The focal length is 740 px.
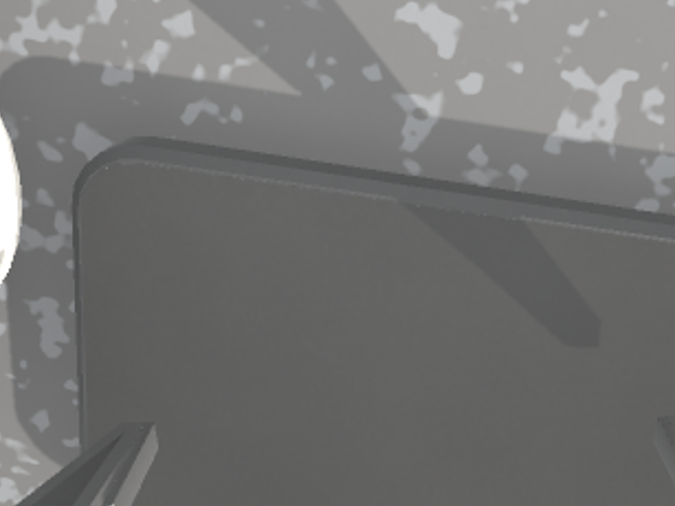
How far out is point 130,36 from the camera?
0.337ft

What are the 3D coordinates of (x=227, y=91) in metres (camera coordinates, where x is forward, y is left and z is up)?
(0.104, 0.015, 0.022)

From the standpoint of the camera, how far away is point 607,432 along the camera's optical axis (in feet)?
0.358

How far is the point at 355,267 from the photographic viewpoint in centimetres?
10.3

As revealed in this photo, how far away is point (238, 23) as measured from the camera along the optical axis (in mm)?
101

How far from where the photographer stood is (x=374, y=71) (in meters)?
0.101

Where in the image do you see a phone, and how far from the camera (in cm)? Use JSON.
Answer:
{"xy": [519, 372], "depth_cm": 10.7}

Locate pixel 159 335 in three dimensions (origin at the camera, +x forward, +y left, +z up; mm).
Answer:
(111, 26, -12)

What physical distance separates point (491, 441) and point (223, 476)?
43 mm

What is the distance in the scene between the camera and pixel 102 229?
10.5 centimetres

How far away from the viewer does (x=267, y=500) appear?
4.74 inches

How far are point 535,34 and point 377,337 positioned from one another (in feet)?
0.155

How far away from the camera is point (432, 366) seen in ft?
0.354
